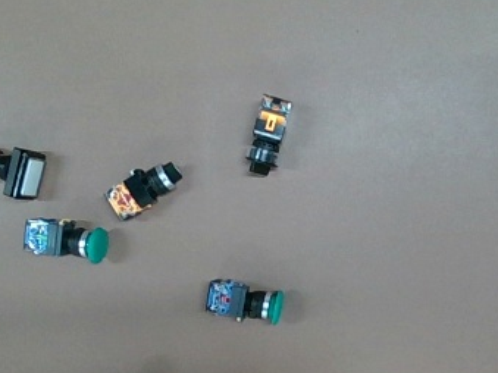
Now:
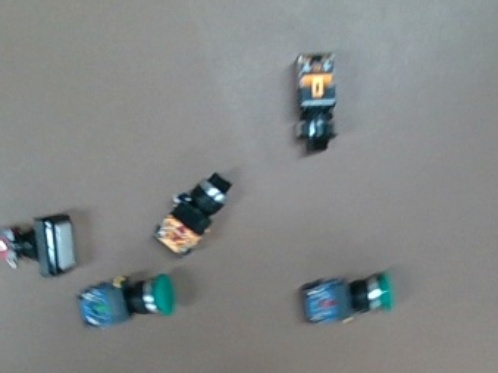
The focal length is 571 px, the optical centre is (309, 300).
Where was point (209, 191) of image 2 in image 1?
[160, 175]
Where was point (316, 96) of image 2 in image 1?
[267, 129]
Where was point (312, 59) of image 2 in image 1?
[273, 100]
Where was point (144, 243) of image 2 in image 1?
[96, 199]
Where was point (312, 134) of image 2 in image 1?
[256, 158]
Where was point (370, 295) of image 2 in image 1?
[263, 306]
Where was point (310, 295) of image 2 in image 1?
[214, 288]
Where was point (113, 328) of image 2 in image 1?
[45, 258]
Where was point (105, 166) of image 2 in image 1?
[87, 127]
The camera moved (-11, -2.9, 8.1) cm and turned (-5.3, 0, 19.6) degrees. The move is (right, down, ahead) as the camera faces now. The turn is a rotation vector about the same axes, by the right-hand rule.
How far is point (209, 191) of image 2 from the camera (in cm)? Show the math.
Match in image 1: (160, 175)
Lens distortion: small
With the camera's turn undone = (160, 175) rotated by (5.3, 0, -19.6) degrees = (114, 179)
Parallax in x = 114 - 209 = -95 px
Pixels from centre = 114 - 309 = -195 px
Depth = (focal length * move right - pixels from centre * move ahead) / parallax = (571 * (-11) - (-195) * 8.1) / (-95) = (-6281 - (-1579.5)) / (-95) = -4701.5 / (-95) = 49.5 cm
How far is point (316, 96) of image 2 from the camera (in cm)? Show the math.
Match in image 1: (267, 129)
Lens distortion: small
With the camera's turn undone = (267, 129) rotated by (5.3, 0, -19.6) degrees = (200, 96)
Parallax in x = 200 - 316 = -116 px
Pixels from centre = 200 - 309 = -109 px
Depth = (focal length * move right - pixels from centre * move ahead) / parallax = (571 * (-11) - (-109) * 8.1) / (-116) = (-6281 - (-882.9)) / (-116) = -5398.1 / (-116) = 46.5 cm
